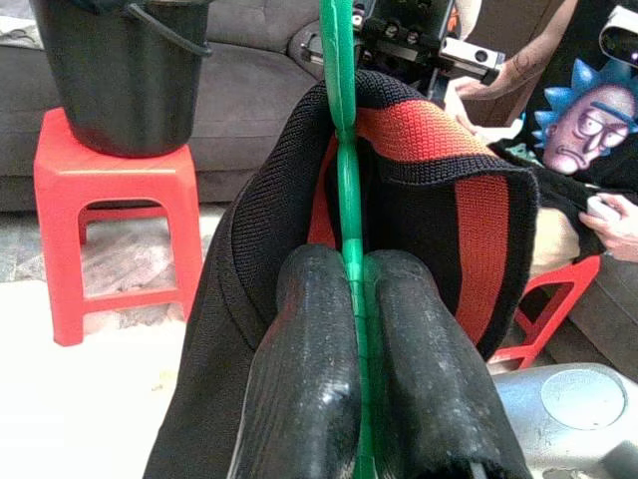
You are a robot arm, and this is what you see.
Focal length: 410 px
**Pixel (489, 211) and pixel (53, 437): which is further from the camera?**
pixel (53, 437)

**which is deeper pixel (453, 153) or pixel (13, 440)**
pixel (13, 440)

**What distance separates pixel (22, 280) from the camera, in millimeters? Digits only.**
924

